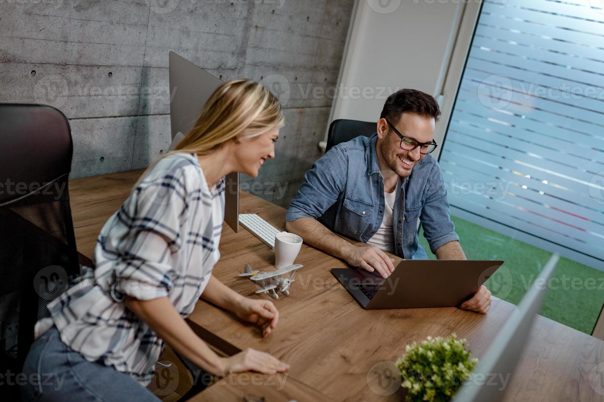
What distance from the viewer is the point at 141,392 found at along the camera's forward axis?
1113mm

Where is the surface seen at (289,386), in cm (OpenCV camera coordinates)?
(-3, 39, 110)

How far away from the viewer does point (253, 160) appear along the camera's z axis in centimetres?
133

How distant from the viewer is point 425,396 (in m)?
1.09

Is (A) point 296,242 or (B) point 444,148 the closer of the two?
(A) point 296,242

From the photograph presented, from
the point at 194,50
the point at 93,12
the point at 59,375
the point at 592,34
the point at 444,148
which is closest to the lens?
the point at 59,375

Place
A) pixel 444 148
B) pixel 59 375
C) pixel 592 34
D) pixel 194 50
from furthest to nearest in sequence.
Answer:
pixel 444 148, pixel 592 34, pixel 194 50, pixel 59 375

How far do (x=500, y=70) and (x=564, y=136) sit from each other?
1.87 ft

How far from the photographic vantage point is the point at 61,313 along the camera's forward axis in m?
1.16

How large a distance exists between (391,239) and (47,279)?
1.38 meters

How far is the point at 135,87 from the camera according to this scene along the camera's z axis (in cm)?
230

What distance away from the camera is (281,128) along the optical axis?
3279mm

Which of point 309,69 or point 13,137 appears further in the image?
point 309,69

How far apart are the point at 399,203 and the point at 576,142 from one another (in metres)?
1.55

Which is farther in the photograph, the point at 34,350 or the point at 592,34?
the point at 592,34

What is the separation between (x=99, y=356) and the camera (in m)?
1.13

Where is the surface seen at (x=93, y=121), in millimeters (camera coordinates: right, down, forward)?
(-860, -327, 2177)

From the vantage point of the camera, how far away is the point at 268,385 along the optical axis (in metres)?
1.09

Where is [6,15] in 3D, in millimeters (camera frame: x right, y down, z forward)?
(-984, -617, 1759)

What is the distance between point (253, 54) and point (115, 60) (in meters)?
0.89

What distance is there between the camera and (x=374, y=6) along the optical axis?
11.6 feet

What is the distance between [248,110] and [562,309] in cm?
277

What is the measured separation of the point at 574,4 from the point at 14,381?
128 inches
